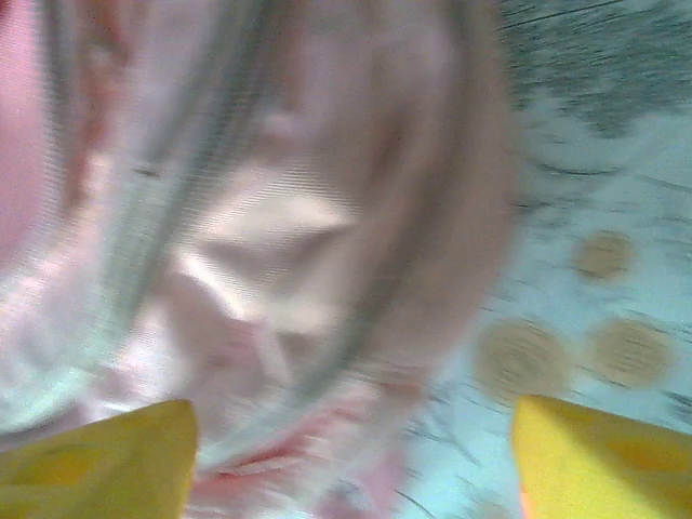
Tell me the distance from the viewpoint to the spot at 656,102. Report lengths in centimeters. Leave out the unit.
16.4
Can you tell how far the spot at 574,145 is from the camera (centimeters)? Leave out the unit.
17.4
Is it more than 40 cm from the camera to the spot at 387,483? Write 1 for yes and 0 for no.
0
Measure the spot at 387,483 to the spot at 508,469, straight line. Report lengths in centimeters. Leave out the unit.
5.5
